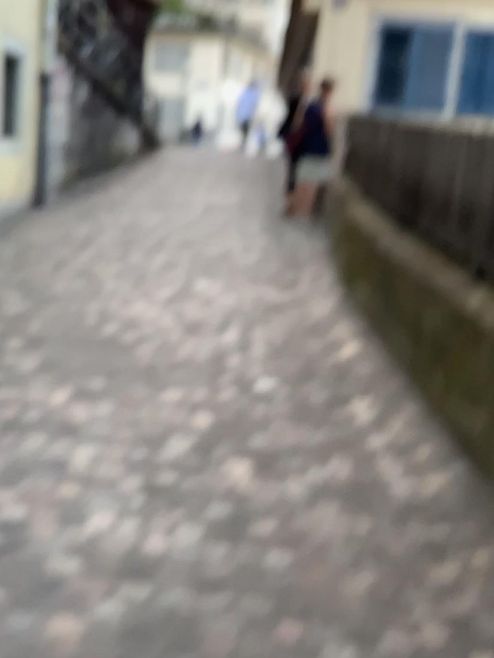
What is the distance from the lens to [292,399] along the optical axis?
180 inches

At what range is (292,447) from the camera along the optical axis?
3.94 metres

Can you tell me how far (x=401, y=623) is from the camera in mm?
2650

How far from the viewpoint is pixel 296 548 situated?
3038 mm

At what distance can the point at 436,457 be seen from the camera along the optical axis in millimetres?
3887

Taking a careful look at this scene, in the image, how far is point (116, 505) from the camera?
3201mm

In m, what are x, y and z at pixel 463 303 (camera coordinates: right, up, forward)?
(0.88, 0.10, 3.89)

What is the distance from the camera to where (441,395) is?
4.24 m

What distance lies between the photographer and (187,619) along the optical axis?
255 centimetres

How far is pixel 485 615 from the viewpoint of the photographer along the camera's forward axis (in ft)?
8.86
